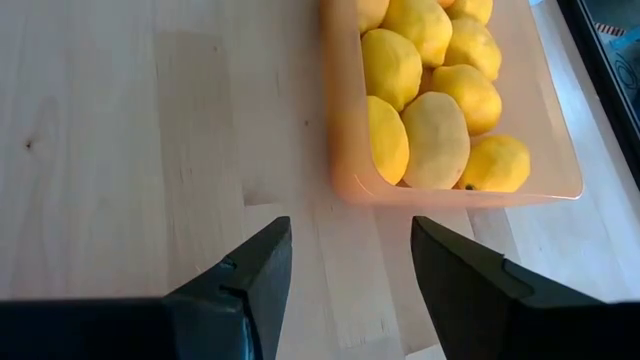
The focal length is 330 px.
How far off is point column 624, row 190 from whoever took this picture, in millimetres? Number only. 388
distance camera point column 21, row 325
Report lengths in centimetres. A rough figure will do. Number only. 4
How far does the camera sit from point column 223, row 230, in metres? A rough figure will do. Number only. 0.20
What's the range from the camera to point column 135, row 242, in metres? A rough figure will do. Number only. 0.18
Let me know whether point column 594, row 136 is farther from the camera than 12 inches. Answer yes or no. Yes.
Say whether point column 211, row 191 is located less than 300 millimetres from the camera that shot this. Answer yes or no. Yes.
